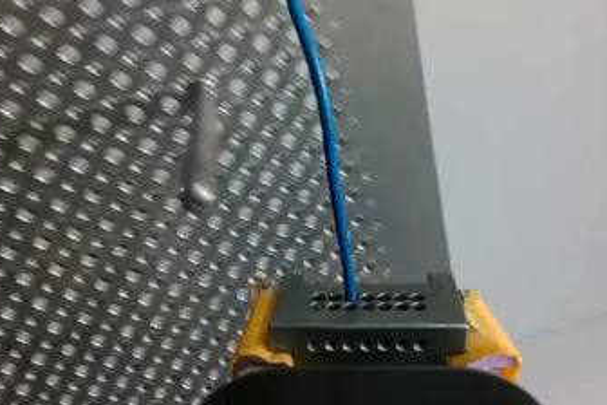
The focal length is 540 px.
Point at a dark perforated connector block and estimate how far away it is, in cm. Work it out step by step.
Location: (401, 328)
Edges: (273, 320), (465, 320)
Size in pixels = 465 - 273 = 192 px
True size ≈ 4.0 cm
Distance = focal length * true size / size in pixels = 540 * 4.0 / 192 = 11.2 cm
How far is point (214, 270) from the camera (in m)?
0.368
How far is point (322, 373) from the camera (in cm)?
8.5
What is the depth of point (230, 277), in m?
0.374
